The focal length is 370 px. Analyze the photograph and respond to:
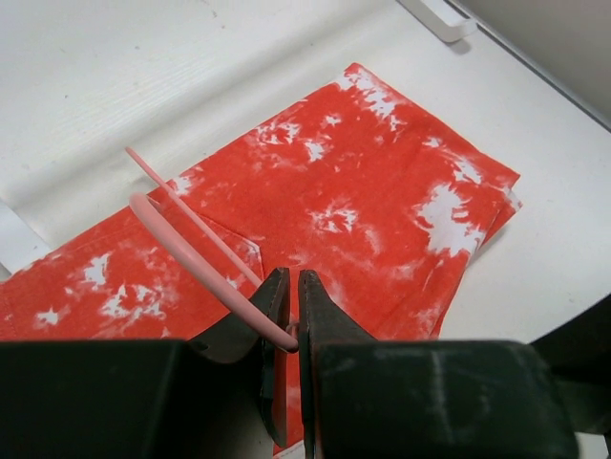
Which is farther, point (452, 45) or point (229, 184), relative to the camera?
point (452, 45)

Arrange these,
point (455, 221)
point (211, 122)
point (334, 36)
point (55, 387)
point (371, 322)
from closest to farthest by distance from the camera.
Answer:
point (55, 387), point (371, 322), point (455, 221), point (211, 122), point (334, 36)

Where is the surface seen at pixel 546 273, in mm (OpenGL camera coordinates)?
(224, -37, -347)

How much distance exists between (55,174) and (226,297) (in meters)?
0.303

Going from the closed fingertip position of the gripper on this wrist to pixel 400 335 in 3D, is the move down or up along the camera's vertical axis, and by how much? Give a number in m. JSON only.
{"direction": "down", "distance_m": 0.046}

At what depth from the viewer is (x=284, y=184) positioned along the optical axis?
298mm

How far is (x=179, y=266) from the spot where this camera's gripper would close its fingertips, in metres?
0.136

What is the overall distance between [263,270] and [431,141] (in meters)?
0.186

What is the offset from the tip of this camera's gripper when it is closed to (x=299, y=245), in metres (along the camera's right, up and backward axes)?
(-0.001, 0.009, -0.124)

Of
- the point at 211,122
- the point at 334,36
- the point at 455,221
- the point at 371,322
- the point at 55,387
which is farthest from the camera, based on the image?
the point at 334,36

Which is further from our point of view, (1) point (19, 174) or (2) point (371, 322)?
(1) point (19, 174)

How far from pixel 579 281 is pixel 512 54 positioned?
0.305 meters

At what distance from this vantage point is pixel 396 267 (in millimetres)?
276

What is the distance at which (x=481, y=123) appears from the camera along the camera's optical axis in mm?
408

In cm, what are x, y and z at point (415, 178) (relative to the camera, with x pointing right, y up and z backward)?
(8.9, 4.6, -30.7)

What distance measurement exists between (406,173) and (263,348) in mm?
265

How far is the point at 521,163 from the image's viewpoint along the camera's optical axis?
1.300 ft

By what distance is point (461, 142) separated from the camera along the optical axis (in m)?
0.324

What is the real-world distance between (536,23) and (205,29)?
0.409 meters

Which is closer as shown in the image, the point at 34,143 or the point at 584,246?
the point at 34,143

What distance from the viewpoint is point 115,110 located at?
340mm

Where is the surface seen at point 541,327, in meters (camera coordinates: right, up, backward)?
(0.205, -0.081, -0.325)

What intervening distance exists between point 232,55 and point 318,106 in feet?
0.417

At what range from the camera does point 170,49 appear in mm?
378

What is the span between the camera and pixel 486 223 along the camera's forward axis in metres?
0.281

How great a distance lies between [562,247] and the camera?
36.2 cm

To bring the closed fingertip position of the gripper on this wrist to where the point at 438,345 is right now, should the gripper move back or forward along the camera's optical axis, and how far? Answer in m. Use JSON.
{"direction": "back", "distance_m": 0.116}
